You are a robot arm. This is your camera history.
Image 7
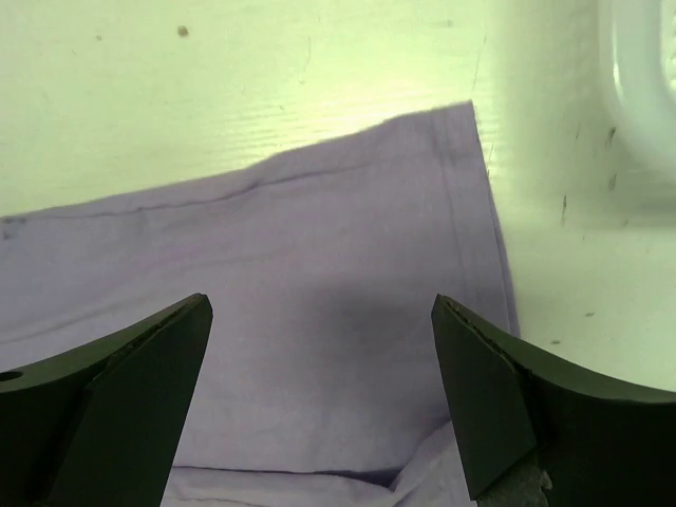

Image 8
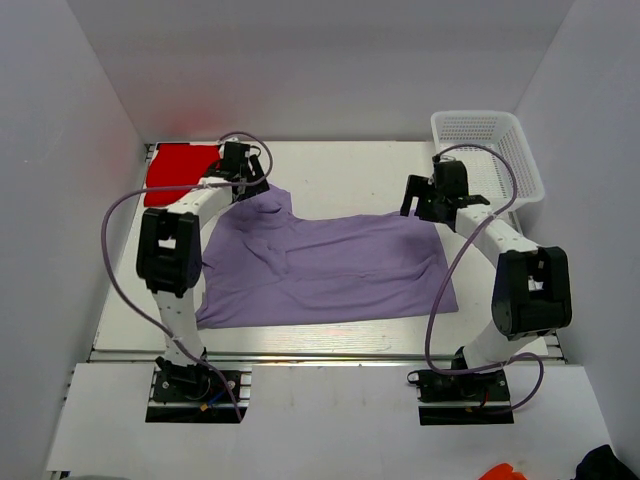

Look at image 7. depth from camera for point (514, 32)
About 8 inches
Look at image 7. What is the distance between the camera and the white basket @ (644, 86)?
About 7 inches
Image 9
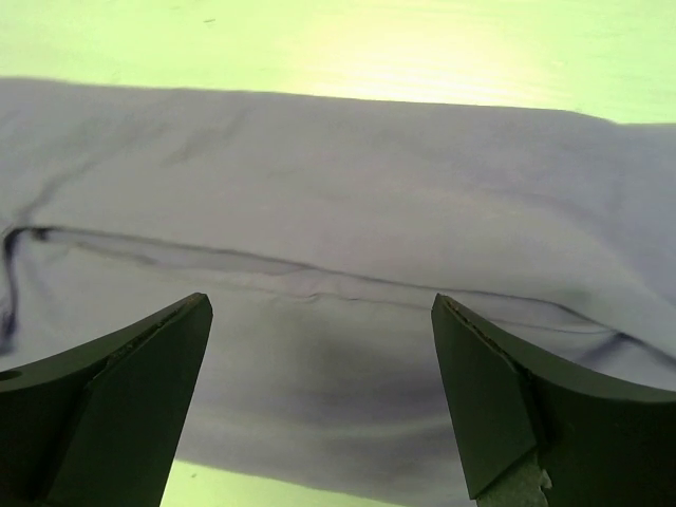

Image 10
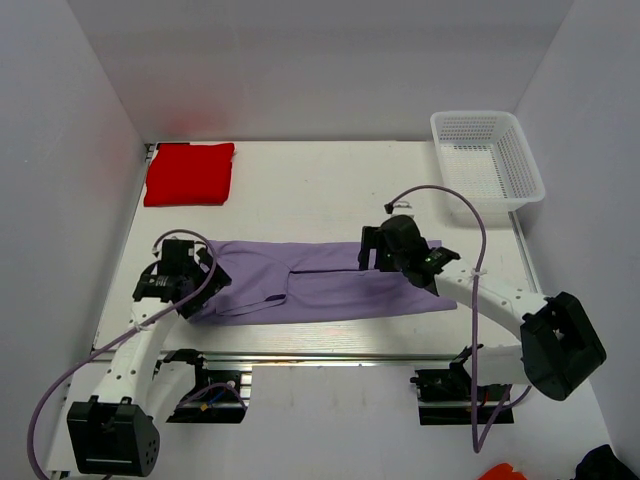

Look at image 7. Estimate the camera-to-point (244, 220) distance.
About 9 inches
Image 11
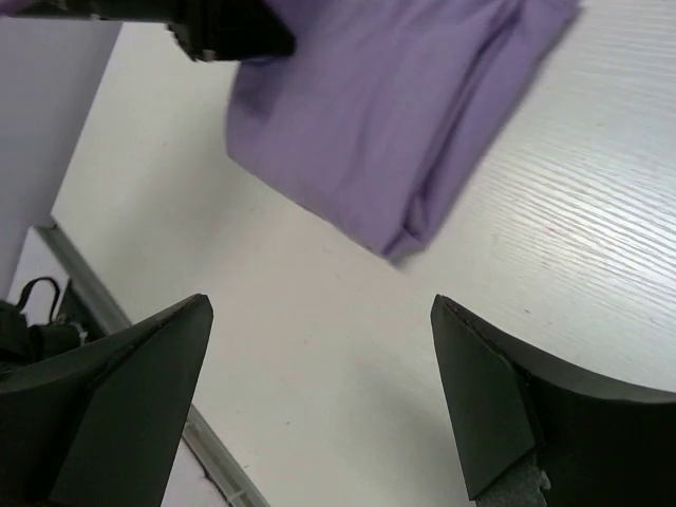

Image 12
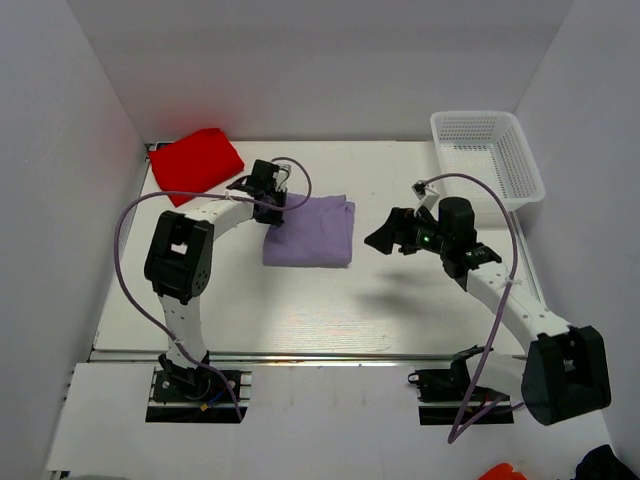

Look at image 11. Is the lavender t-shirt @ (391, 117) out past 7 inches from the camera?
Yes
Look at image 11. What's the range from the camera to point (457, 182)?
About 11 inches
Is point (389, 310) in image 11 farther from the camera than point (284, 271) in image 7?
Yes
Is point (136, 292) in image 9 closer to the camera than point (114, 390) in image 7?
No
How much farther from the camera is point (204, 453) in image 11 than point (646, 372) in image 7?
7 inches
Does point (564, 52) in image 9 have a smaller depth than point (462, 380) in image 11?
No
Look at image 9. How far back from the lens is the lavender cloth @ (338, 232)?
About 9 inches
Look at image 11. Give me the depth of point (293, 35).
About 14 inches
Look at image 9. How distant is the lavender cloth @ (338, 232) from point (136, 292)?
About 5 inches
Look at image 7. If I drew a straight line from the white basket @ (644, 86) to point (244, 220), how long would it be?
About 8 inches
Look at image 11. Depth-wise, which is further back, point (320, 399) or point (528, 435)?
Point (320, 399)
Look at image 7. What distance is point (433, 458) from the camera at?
About 9 inches
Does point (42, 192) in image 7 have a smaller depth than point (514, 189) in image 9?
No
